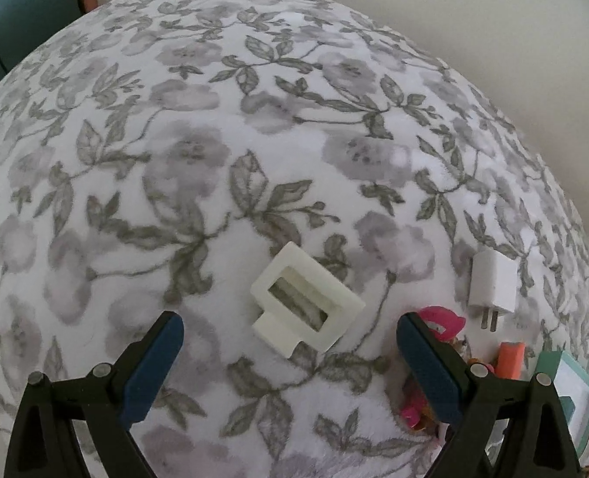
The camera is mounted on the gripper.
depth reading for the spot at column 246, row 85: 20.2cm
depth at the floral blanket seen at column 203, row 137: 17.5cm
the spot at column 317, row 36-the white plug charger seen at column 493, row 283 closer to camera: the white plug charger seen at column 493, row 283
